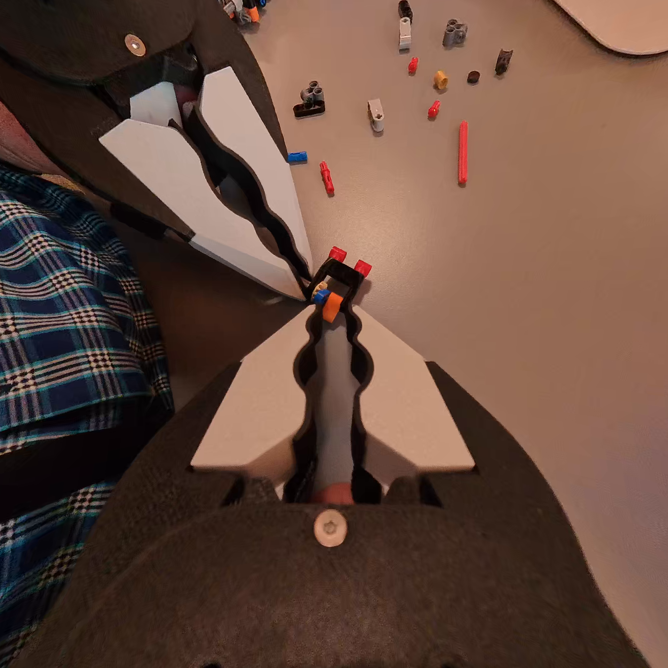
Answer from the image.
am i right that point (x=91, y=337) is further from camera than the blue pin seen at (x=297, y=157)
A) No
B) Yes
A) No
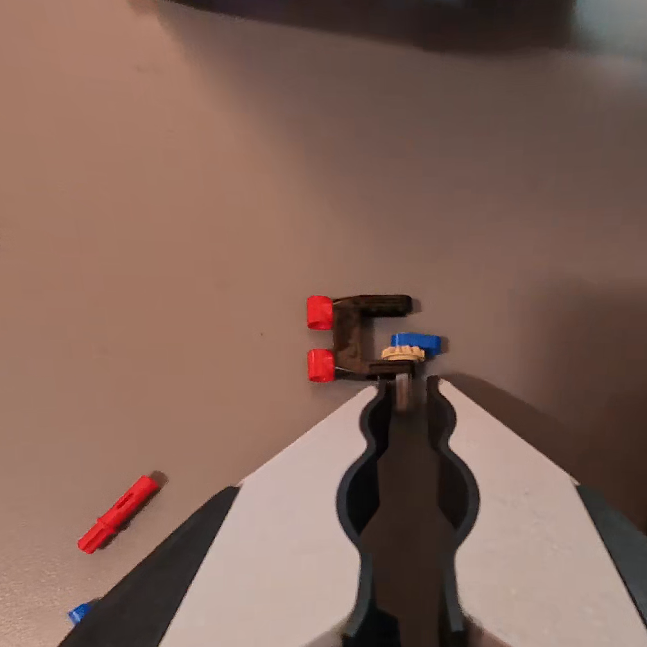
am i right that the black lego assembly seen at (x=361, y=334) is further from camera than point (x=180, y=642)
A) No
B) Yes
B) Yes
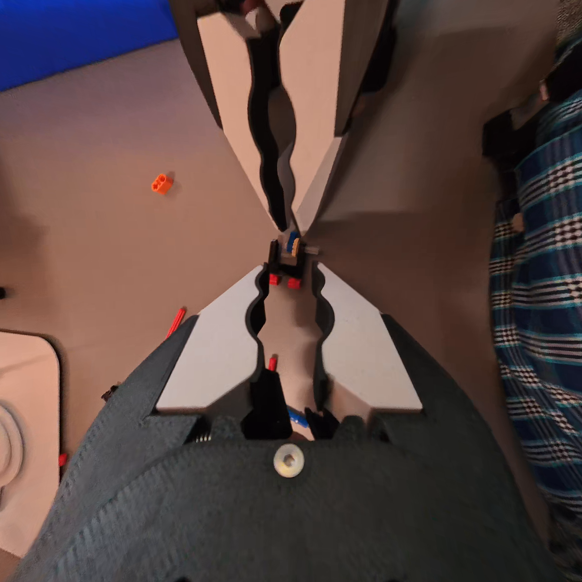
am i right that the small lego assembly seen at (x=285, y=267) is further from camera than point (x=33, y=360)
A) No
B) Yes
A) No
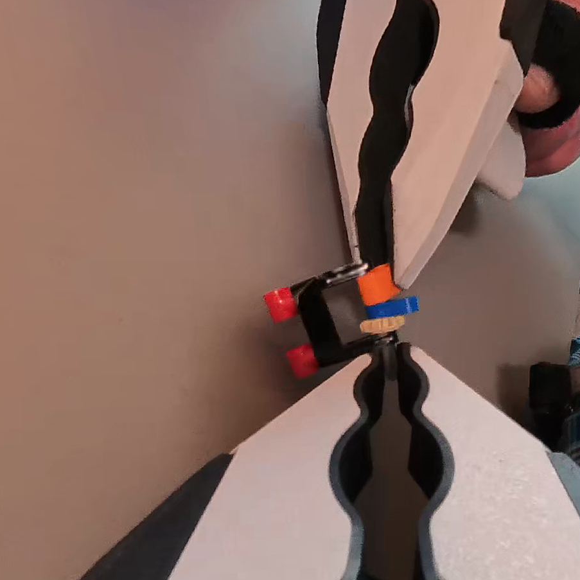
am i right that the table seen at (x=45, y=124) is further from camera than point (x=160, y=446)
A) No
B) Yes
B) Yes
